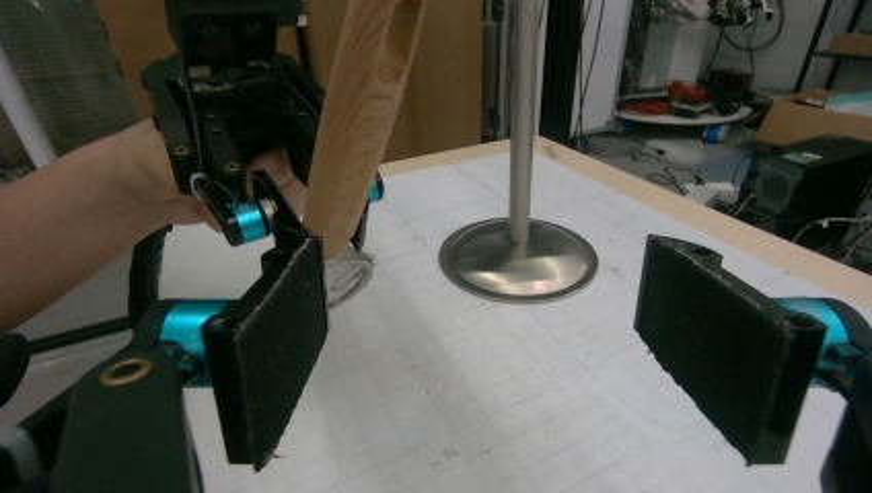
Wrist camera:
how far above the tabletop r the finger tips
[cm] I'd estimate 16.7 centimetres.
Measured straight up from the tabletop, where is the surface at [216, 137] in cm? Its height is 17.6 centimetres.
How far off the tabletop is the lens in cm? The camera is at 22.9 centimetres.
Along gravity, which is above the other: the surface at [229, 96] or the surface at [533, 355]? The surface at [229, 96] is higher.
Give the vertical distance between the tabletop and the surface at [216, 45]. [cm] It's 21.0 centimetres up.
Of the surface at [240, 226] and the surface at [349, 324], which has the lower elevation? The surface at [349, 324] is lower.
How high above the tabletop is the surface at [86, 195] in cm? It's 12.4 centimetres up.
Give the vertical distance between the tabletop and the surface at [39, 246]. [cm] It's 9.3 centimetres up.
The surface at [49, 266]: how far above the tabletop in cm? Its height is 7.7 centimetres.
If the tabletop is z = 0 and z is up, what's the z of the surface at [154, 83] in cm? Its height is 19.6 centimetres.
